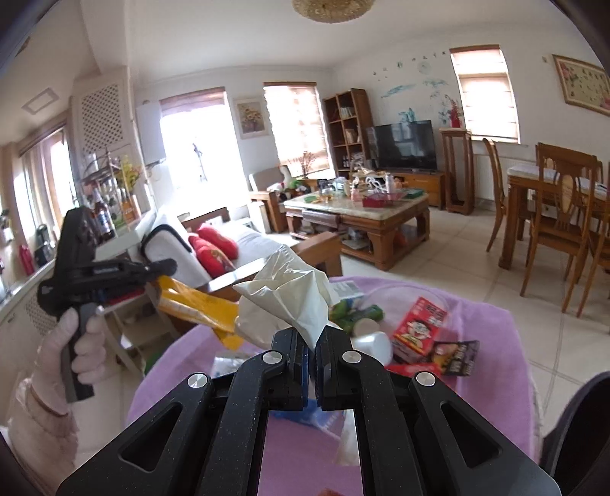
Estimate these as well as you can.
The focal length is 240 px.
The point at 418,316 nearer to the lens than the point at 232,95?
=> Yes.
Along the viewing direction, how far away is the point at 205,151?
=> 3.04 m.
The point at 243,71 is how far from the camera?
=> 2.96 m.
